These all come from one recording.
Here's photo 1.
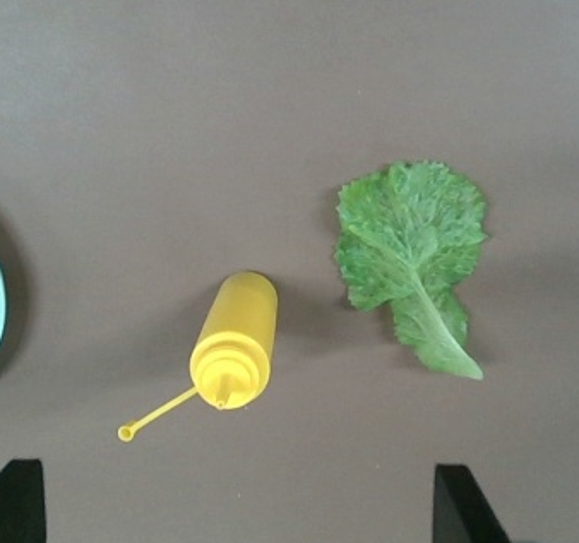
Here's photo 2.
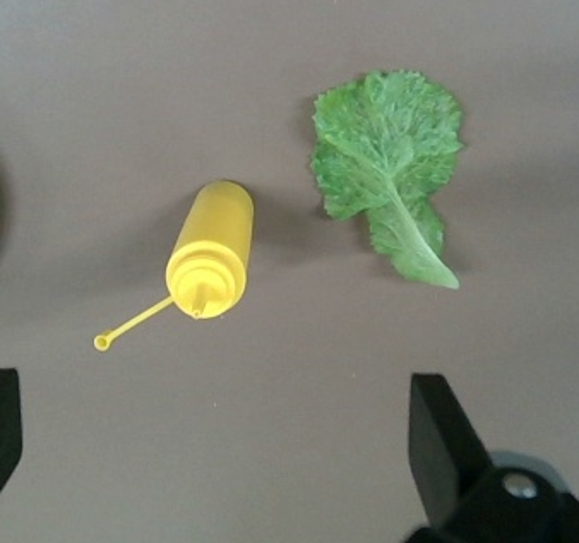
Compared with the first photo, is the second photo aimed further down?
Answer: Yes.
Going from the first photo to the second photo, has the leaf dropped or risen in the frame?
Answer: Risen.
